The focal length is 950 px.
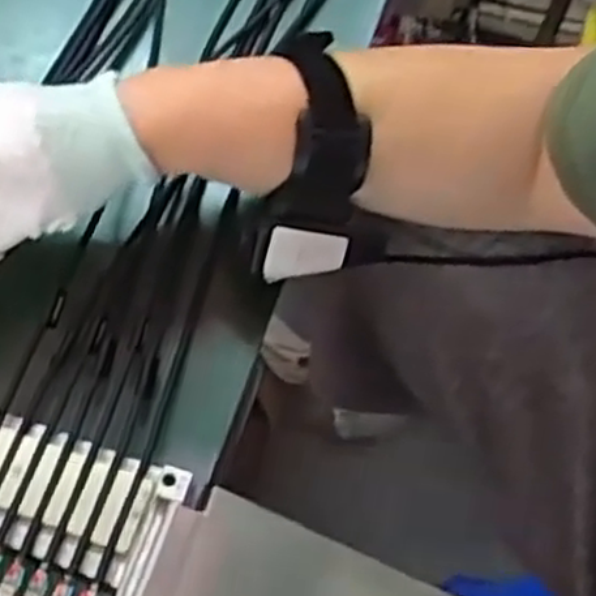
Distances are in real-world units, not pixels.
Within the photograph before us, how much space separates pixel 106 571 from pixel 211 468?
0.07 meters

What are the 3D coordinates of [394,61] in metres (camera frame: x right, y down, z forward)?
(0.045, -0.112, 0.457)

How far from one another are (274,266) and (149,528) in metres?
0.13

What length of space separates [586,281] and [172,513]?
0.24 meters

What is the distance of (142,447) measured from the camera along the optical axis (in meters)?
0.44

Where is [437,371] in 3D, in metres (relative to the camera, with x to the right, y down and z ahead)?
(0.077, 0.041, 0.537)

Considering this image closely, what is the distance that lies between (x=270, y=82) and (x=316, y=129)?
3.0cm

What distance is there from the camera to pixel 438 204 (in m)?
0.47

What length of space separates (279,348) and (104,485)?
48.1cm

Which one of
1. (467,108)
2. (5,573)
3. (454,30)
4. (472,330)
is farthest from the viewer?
(454,30)

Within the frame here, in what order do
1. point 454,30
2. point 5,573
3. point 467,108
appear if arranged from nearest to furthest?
point 5,573 < point 467,108 < point 454,30

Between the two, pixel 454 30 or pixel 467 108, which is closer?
pixel 467 108

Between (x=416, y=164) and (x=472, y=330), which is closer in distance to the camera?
(x=416, y=164)

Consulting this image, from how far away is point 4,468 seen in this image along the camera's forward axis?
432 mm

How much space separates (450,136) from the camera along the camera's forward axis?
1.487 ft

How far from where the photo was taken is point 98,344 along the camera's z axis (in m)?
0.46

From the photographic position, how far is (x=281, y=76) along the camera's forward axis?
43.2 cm

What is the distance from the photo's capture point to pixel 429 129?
0.45 metres

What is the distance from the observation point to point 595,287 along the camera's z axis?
49.6 cm

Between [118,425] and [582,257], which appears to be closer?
[118,425]

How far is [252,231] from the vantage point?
17.97 inches

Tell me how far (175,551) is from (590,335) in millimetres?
232

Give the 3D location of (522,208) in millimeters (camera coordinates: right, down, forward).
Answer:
(108, -43, 472)
